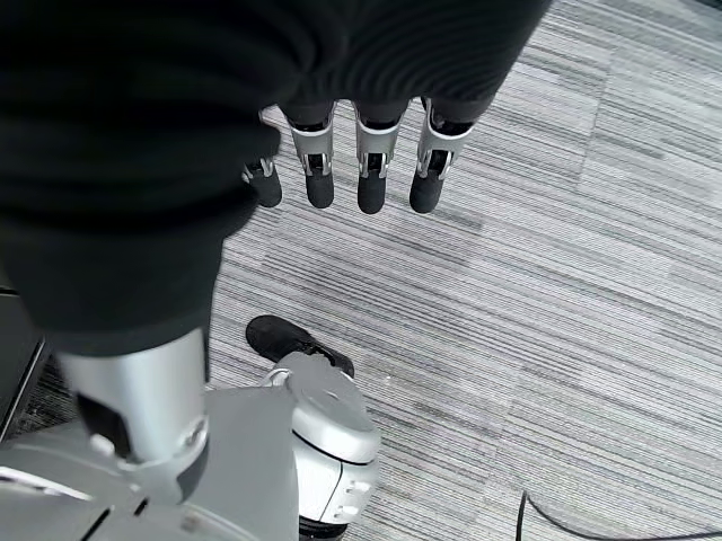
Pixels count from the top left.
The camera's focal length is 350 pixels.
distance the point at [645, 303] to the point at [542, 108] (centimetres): 37.0
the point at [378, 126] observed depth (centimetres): 14.2
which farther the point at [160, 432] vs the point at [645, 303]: point at [645, 303]
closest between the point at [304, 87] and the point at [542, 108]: point at [304, 87]
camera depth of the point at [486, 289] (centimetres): 57.4
